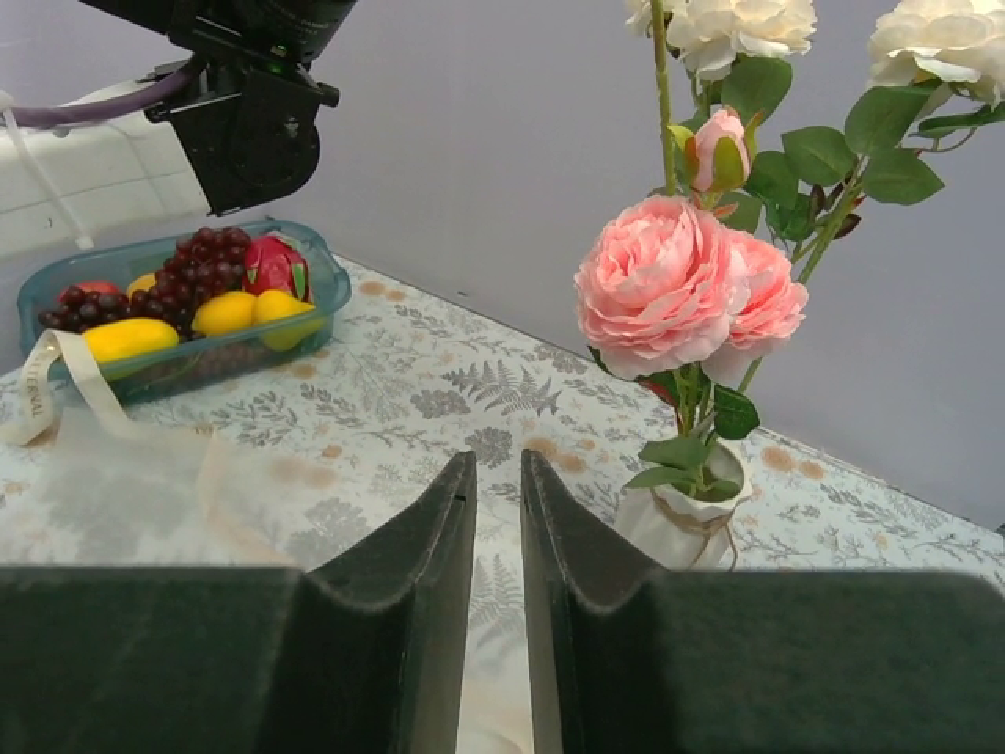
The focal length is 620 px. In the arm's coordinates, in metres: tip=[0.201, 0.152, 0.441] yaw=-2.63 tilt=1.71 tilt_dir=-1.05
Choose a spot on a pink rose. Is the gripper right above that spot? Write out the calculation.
Pink rose: pixel (661, 281)
Going straight down, the gripper lands: below the image
Offset right in the image ≈ 0.061 m
Offset up in the image ≈ 0.099 m
Image right, in the arm's axes = (cos(yaw), sin(yaw)) = (cos(-2.63), sin(-2.63)) = (-0.872, -0.490)
Image up, in the arm's axes = (-sin(yaw), cos(yaw)) = (0.490, -0.872)
Move = offset right × image right + offset up × image up = 0.061 × (-0.872, -0.490) + 0.099 × (0.490, -0.872) = (-0.005, -0.116) m
Goal = tip + move = (0.201, 0.152) + (-0.005, -0.116) = (0.196, 0.036) m
Length of the move = √((-0.005)² + (-0.116)²) = 0.116 m
Lined up (within 0.02 m)? 0.116 ≥ 0.02, so no
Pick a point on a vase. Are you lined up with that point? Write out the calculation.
Vase: pixel (679, 530)
Going straight down, the gripper lands: below the image
Offset right in the image ≈ 0.135 m
Offset up in the image ≈ 0.140 m
Image right, in the arm's axes = (cos(yaw), sin(yaw)) = (cos(-2.63), sin(-2.63)) = (-0.872, -0.490)
Image up, in the arm's axes = (-sin(yaw), cos(yaw)) = (0.490, -0.872)
Move = offset right × image right + offset up × image up = 0.135 × (-0.872, -0.490) + 0.140 × (0.490, -0.872) = (-0.049, -0.188) m
Goal = tip + move = (0.201, 0.152) + (-0.049, -0.188) = (0.152, -0.036) m
Length of the move = √((-0.049)² + (-0.188)²) = 0.194 m
Lined up (within 0.02 m)? 0.194 ≥ 0.02, so no
